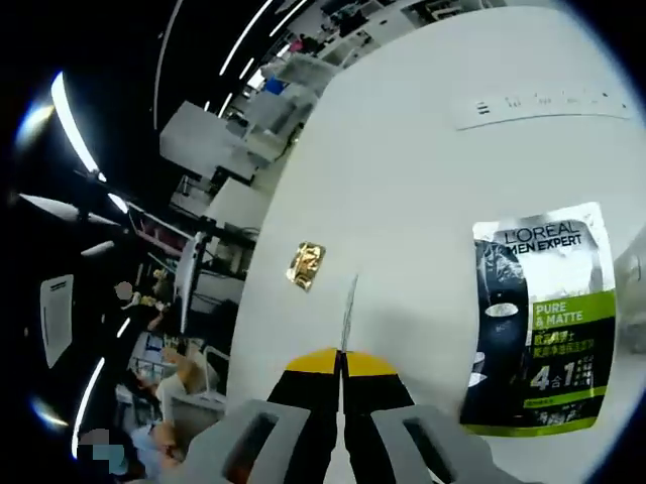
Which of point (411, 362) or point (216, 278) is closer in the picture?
point (411, 362)

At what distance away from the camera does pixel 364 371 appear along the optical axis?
0.086 m

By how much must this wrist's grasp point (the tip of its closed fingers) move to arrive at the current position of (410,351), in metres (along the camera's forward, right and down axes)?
(0.026, 0.049, 0.025)

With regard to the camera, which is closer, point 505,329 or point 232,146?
point 505,329

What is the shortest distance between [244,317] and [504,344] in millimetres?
440

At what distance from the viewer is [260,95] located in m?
1.929

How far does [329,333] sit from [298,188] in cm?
30.5

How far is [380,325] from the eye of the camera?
184 millimetres

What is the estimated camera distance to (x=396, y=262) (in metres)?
0.196

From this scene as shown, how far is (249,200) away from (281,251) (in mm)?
1624

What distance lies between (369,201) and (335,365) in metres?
0.202

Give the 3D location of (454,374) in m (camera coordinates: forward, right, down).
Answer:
(0.120, 0.086, 0.089)

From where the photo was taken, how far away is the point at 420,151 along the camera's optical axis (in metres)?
0.216

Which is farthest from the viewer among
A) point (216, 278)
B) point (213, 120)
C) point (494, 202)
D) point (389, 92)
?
point (213, 120)

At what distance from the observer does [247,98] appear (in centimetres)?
377.1

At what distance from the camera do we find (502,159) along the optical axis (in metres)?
0.138

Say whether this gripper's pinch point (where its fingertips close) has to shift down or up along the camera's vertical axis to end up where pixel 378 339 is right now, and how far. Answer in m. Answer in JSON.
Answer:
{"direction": "down", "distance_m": 0.023}

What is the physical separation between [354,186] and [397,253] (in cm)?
13.0

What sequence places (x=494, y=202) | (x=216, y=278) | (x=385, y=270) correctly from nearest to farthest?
(x=494, y=202) < (x=385, y=270) < (x=216, y=278)

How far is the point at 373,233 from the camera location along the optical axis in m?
0.229

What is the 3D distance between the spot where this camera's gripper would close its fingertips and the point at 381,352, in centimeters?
6.3

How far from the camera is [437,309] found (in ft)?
0.494

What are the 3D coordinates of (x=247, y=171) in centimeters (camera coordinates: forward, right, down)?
(378.7, -176.2, -160.5)

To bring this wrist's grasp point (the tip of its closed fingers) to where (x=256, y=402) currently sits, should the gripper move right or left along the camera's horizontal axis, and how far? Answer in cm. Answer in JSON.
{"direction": "left", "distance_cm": 3.8}

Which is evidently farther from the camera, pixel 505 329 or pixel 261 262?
pixel 261 262

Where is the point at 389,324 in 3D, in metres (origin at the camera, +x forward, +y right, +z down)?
(0.178, 0.047, 0.064)

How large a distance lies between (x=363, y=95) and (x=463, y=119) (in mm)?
294
